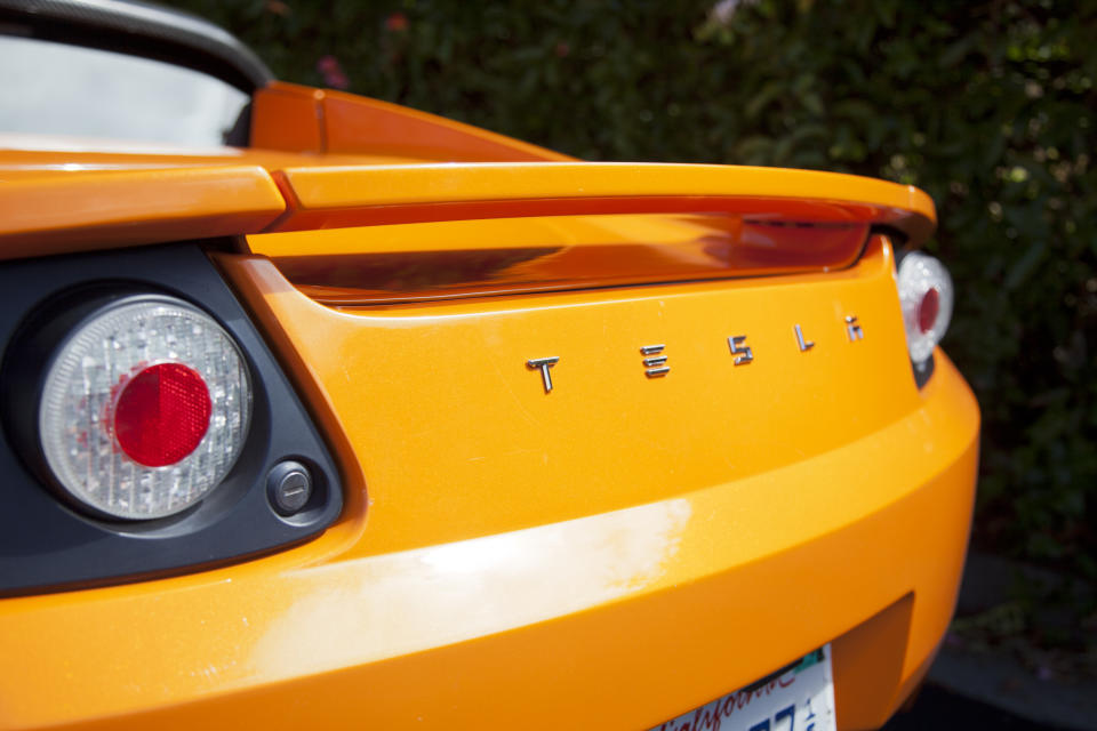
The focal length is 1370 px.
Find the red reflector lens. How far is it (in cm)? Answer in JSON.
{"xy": [162, 415], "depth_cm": 88.3}
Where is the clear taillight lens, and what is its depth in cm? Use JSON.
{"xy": [145, 408], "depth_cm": 87.8}
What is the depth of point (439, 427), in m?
0.95
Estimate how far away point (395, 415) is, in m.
0.94
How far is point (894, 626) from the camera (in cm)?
121.8
